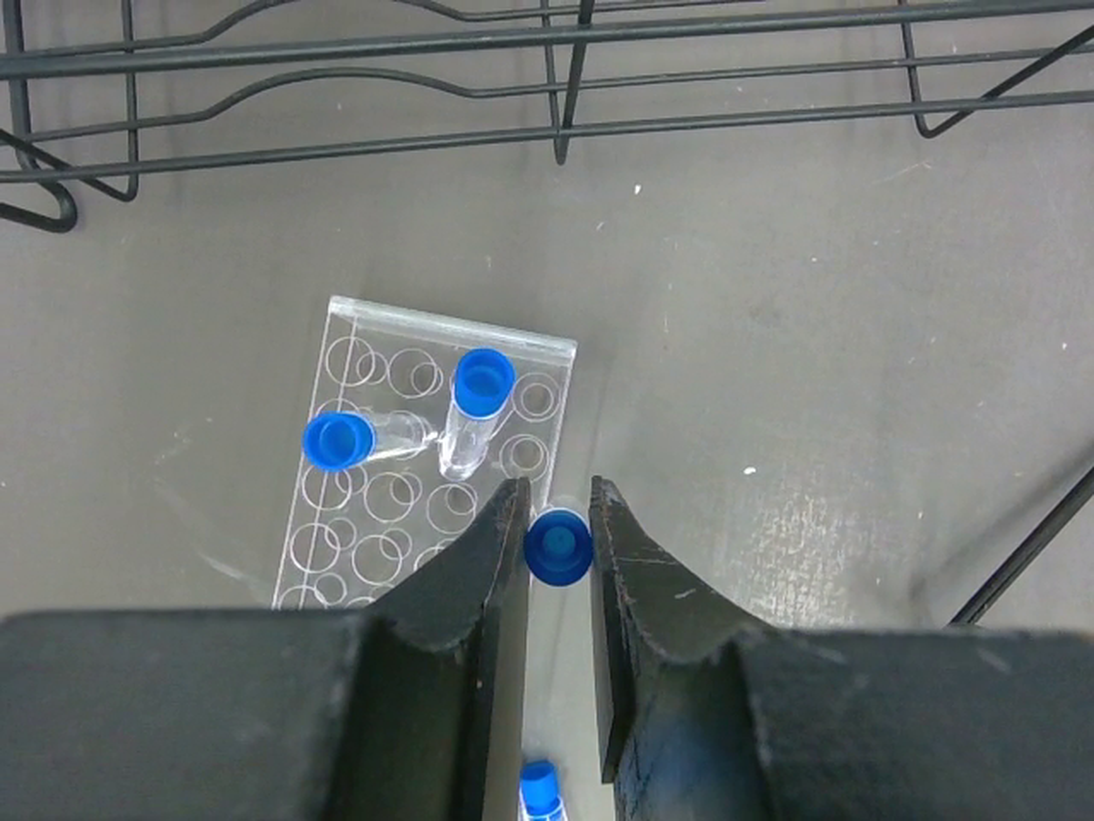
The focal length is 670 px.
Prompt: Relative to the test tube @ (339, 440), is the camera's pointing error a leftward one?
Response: no

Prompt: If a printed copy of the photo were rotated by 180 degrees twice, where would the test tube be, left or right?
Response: left

